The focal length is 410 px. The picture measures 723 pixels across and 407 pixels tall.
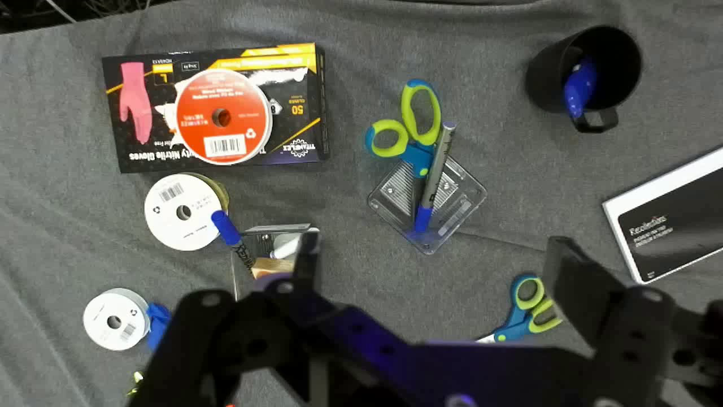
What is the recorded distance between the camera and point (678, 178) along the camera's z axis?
1.752 feet

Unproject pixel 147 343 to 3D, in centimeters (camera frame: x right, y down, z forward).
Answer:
(-30.8, 19.7, 59.5)

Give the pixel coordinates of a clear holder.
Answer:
(460, 200)

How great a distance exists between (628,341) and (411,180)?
462 mm

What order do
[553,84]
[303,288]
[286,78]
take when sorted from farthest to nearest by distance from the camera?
[286,78] > [553,84] > [303,288]

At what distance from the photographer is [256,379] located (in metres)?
0.606

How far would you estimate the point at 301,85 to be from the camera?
0.488 m

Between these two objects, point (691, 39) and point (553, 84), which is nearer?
point (553, 84)

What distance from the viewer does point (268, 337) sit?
0.114 metres

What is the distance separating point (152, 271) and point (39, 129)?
23.4cm

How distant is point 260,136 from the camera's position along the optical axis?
0.476 metres

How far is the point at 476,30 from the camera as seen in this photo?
0.510m

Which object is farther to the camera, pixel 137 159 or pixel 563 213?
pixel 563 213

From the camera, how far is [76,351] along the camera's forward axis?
1.968ft

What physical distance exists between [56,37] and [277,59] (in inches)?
11.49

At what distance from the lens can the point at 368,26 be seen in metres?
0.513

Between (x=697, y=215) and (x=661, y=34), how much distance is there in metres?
0.236

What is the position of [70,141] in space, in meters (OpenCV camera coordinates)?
(-0.383, -0.084, 0.545)
